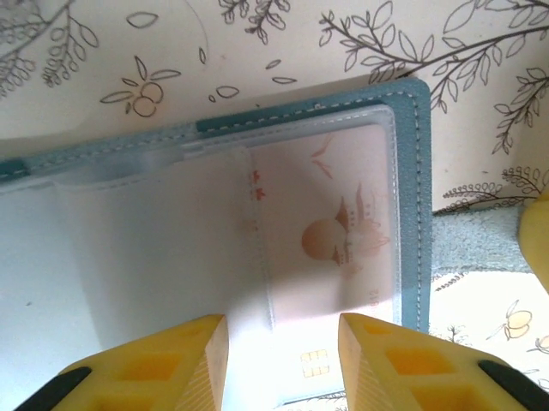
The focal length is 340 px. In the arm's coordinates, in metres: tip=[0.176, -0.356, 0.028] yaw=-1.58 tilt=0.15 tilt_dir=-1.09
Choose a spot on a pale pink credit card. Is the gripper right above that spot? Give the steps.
Pale pink credit card: pixel (343, 231)
Spot straight below the gripper: (280, 310)
Error right in the image ≈ 0.019 m
Error up in the image ≈ 0.024 m
Image right, in the arm's axes = (cos(yaw), sin(yaw)) = (cos(-1.58), sin(-1.58)) = (-0.009, -1.000)
Image up, in the arm's axes = (-sin(yaw), cos(yaw)) = (1.000, -0.009)
Move = error right * image right + error up * image up = 0.019 * (-0.009, -1.000) + 0.024 * (1.000, -0.009) = (0.024, -0.019) m
Target = tip + move = (0.176, -0.356) + (0.024, -0.019) = (0.200, -0.375) m
Distance to move = sqrt(0.024^2 + (-0.019)^2) = 0.031 m
Lined up (within 0.02 m)? 0.031 >= 0.02, so no
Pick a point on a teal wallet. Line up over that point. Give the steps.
Teal wallet: pixel (417, 214)
Spot straight below the gripper: (280, 310)
Error right in the image ≈ 0.041 m
Error up in the image ≈ 0.027 m
Image right, in the arm's axes = (cos(yaw), sin(yaw)) = (cos(-1.58), sin(-1.58)) = (-0.009, -1.000)
Image up, in the arm's axes = (-sin(yaw), cos(yaw)) = (1.000, -0.009)
Move = error right * image right + error up * image up = 0.041 * (-0.009, -1.000) + 0.027 * (1.000, -0.009) = (0.027, -0.041) m
Target = tip + move = (0.176, -0.356) + (0.027, -0.041) = (0.203, -0.397) m
Distance to move = sqrt(0.027^2 + (-0.041)^2) = 0.049 m
Lined up before moving (within 0.02 m)? 0.049 >= 0.02, so no
